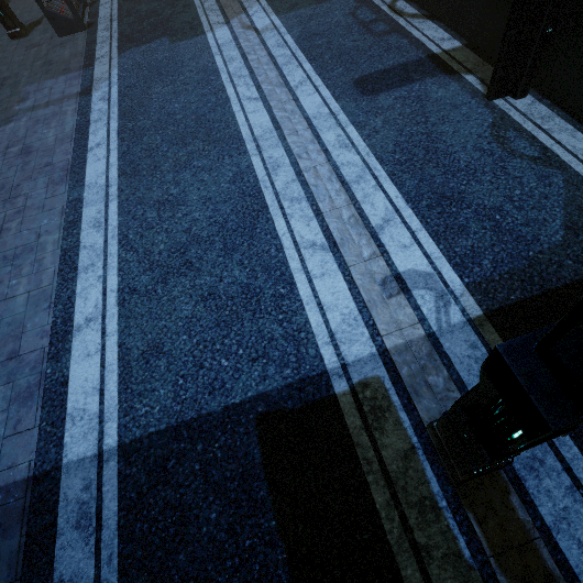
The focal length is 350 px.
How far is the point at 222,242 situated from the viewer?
6.15 m

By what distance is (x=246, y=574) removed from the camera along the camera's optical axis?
3.60 meters

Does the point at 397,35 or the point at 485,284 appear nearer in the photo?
the point at 485,284

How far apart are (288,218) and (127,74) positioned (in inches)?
315

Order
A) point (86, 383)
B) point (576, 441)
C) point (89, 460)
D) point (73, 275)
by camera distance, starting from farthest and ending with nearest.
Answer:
1. point (73, 275)
2. point (86, 383)
3. point (89, 460)
4. point (576, 441)

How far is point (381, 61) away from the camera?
8.50 meters

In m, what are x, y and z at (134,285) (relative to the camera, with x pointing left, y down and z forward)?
(2.57, -0.10, 5.98)

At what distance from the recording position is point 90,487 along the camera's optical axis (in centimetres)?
436

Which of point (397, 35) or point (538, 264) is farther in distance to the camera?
point (397, 35)

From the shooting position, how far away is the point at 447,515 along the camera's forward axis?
3538 mm

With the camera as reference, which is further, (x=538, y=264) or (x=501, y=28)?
(x=501, y=28)

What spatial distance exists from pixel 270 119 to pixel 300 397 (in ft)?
20.8

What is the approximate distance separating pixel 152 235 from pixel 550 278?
6439 millimetres

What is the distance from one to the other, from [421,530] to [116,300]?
17.4 ft

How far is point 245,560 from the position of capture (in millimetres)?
3665

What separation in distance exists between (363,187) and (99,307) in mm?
4885

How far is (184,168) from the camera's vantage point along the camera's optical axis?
7488 millimetres

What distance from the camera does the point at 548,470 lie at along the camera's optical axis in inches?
139

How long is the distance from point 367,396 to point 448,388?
97 centimetres

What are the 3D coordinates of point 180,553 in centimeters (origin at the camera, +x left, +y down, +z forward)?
(116, 278, 381)

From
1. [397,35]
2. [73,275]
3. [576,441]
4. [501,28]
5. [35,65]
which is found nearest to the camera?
[576,441]

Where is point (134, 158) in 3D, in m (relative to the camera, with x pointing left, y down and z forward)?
(3.43, -2.93, 8.00)

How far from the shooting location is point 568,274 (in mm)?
4649
